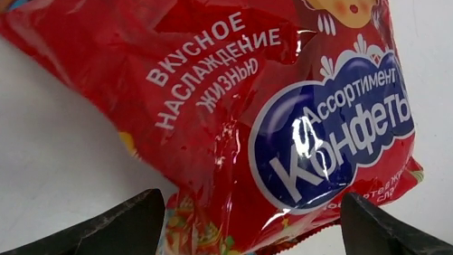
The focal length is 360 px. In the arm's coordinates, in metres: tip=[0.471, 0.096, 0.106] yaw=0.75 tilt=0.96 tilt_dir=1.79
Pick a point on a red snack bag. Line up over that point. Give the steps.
Red snack bag: at (238, 61)
Spot straight below the gripper: (244, 198)
Gap right in the picture ≈ -0.001 m
Gap up in the picture ≈ 0.059 m
Picture right, in the arm's axes = (cos(yaw), sin(yaw)) = (cos(0.75), sin(0.75)) = (0.732, 0.682)
Picture up, in the arm's axes = (-sin(yaw), cos(yaw)) = (-0.682, 0.732)
Move = gap right × picture right + gap up × picture up = -0.001 × (0.732, 0.682) + 0.059 × (-0.682, 0.732) = (-0.041, 0.043) m
New position = tip + move = (0.471, 0.096) + (-0.041, 0.043) = (0.430, 0.139) m
Distance to move = √((-0.041)² + 0.043²) = 0.059 m
Lined up before the move (within 0.02 m)? 0.059 ≥ 0.02, so no
